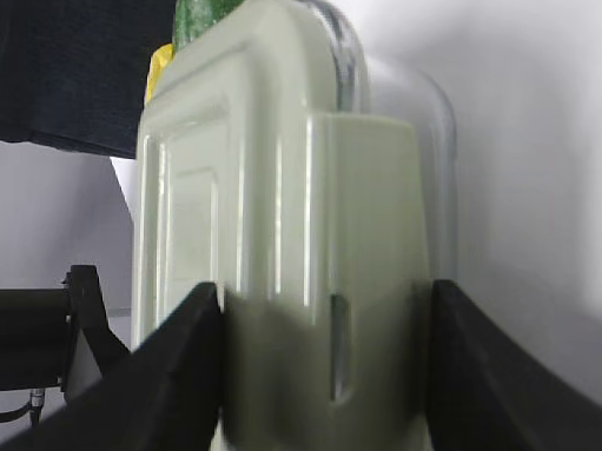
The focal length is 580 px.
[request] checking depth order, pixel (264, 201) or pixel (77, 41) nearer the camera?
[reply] Pixel (264, 201) sits closer.
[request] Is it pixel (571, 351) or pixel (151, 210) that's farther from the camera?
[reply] Farther: pixel (151, 210)
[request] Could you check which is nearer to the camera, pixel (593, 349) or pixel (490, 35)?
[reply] Pixel (593, 349), by the look of it.
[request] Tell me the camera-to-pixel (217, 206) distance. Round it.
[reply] Close to 13 centimeters.
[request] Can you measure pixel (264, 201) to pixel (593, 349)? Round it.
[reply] Looks like 7 centimeters.
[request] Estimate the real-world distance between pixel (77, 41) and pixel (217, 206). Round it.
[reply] roughly 25 centimeters
